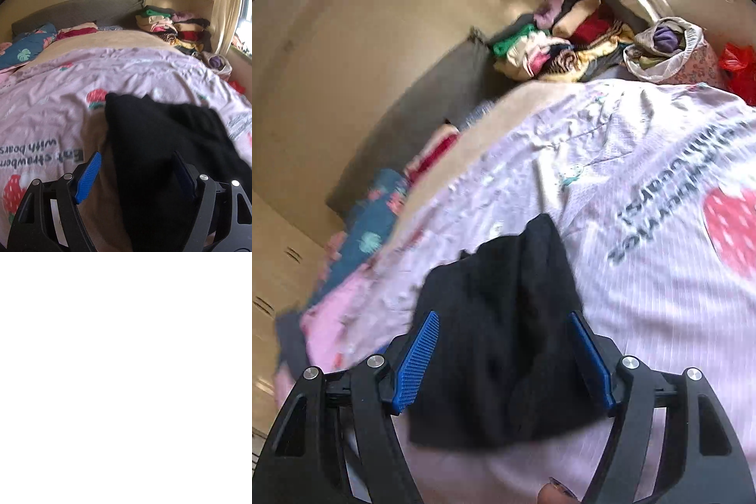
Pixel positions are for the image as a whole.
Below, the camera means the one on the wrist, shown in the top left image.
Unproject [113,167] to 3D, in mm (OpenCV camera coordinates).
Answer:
(-18, 59, 163)

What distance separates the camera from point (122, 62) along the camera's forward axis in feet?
1.306

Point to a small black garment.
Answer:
(164, 139)

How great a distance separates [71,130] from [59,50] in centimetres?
76.7

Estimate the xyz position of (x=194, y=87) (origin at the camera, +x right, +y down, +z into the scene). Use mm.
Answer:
(218, -123, 322)

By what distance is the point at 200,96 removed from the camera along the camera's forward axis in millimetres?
284

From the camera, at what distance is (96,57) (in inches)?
16.33

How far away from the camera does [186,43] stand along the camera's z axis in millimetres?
1120

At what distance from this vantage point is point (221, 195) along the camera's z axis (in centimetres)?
4.8

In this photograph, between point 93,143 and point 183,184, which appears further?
point 93,143

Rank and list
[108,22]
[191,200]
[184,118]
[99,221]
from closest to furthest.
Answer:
1. [191,200]
2. [99,221]
3. [184,118]
4. [108,22]

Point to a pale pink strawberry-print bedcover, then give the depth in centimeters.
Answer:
(57,93), 26.8 centimeters

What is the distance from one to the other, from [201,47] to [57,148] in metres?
1.883

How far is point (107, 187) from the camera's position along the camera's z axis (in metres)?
0.145

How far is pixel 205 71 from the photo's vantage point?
0.423m

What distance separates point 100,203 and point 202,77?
1.723 ft

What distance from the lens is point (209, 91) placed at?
1.036 feet

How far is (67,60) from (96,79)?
201mm

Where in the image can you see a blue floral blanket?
[19,52]

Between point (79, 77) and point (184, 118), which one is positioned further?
point (79, 77)
